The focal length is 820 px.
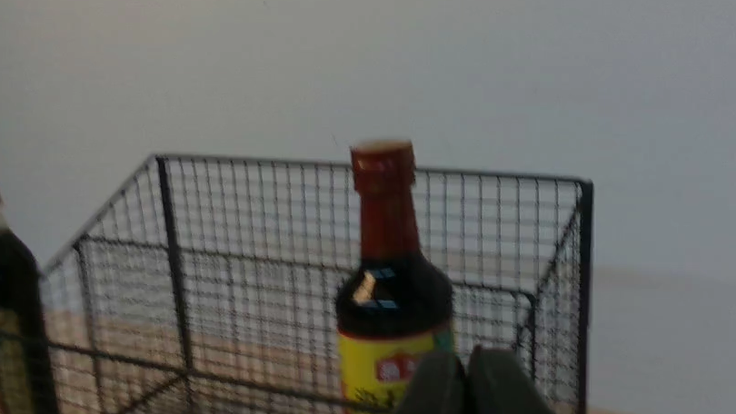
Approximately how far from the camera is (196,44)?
78.9cm

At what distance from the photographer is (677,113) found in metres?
0.565

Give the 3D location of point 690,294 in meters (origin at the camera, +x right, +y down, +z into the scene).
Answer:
(0.240, 0.066, 0.599)

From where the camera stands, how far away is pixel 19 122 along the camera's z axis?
3.145ft

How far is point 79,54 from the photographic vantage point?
876 mm

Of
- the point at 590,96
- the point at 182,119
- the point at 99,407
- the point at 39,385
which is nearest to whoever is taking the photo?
the point at 590,96

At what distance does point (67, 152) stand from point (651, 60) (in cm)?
64.1

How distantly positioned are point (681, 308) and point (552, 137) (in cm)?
16.2

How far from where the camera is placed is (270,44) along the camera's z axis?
0.742 meters

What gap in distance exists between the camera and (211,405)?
0.746 m

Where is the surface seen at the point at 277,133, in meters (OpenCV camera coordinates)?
(-0.083, -0.068, 0.768)

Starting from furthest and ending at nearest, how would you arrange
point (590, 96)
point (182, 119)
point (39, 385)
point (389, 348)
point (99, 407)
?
point (182, 119), point (99, 407), point (39, 385), point (590, 96), point (389, 348)

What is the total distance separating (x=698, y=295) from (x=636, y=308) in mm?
49

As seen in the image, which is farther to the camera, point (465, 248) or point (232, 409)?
point (232, 409)

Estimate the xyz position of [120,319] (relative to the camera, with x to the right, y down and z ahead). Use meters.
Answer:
(-0.264, 0.121, 0.918)

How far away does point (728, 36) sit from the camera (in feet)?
1.746

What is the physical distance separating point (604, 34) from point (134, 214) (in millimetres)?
534

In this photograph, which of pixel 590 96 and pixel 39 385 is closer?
pixel 590 96

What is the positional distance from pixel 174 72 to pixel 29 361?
303mm

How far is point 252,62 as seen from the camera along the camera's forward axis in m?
0.759

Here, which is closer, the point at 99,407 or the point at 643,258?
the point at 643,258

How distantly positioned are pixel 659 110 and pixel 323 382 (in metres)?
0.415

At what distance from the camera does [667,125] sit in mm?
571
